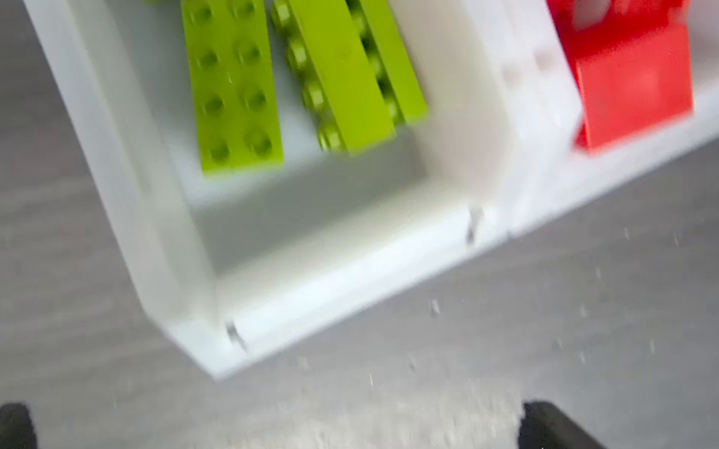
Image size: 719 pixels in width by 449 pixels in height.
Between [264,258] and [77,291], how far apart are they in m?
0.078

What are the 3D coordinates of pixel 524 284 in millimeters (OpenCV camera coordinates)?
(70, 22, 243)

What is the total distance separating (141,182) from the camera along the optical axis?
12.7cm

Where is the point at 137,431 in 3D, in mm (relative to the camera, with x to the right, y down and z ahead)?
(-93, 80, 207)

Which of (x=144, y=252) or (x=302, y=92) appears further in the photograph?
(x=302, y=92)

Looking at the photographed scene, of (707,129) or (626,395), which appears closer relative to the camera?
(707,129)

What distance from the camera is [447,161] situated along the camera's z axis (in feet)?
0.650

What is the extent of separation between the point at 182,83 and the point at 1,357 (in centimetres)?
12.8

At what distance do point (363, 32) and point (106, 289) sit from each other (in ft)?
0.464

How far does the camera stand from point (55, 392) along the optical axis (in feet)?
0.645

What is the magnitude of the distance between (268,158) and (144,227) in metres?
0.067

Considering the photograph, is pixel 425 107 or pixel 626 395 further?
pixel 626 395

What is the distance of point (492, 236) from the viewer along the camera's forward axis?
20.0 centimetres

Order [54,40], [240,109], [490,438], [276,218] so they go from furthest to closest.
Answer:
[490,438] > [276,218] > [240,109] > [54,40]

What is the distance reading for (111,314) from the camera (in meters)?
0.198

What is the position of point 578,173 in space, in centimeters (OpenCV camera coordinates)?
(7.5, -1.8, 19.2)

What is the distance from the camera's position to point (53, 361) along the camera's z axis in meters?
0.195

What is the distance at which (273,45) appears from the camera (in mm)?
201

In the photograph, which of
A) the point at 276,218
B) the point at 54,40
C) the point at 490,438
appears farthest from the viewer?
the point at 490,438

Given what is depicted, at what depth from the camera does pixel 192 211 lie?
0.652 ft

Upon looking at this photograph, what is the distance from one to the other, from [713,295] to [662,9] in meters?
0.130

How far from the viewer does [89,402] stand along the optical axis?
0.659 ft

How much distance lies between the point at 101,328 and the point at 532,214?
0.569ft
